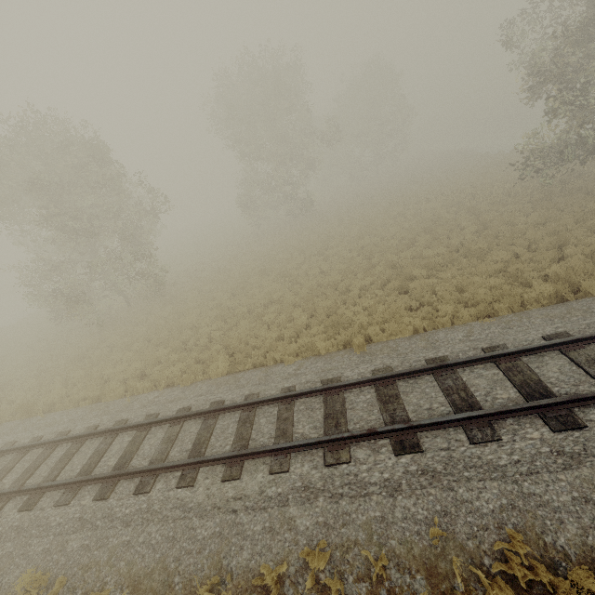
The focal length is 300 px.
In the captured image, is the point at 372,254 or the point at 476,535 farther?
the point at 372,254

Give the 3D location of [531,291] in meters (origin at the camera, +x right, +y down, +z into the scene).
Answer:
(7.60, -0.20, 9.67)

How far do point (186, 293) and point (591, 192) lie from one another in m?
24.2

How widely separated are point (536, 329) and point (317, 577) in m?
7.50

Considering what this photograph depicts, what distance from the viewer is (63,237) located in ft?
50.9

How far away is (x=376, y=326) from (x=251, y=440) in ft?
17.5

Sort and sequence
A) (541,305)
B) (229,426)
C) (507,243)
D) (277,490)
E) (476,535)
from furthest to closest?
(507,243) → (541,305) → (229,426) → (277,490) → (476,535)

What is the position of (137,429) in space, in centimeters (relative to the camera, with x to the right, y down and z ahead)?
(-462, 379, 857)

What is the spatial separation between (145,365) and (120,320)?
7.29m

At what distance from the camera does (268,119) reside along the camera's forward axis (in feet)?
82.1

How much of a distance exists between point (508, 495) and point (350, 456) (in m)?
2.58

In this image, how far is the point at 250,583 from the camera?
4.84 metres

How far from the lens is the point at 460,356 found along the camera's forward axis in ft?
24.6

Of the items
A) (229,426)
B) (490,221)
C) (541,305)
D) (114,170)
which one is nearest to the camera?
(229,426)

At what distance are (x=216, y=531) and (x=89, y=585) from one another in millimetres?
2470

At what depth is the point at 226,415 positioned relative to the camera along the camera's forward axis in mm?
8102

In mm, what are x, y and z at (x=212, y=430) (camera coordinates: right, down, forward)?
(-2195, 3442, 7676)

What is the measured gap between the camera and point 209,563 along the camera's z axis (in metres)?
5.17

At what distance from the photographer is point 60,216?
596 inches

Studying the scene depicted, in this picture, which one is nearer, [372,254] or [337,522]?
[337,522]

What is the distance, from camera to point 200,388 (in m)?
9.86

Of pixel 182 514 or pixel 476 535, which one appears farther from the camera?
pixel 182 514
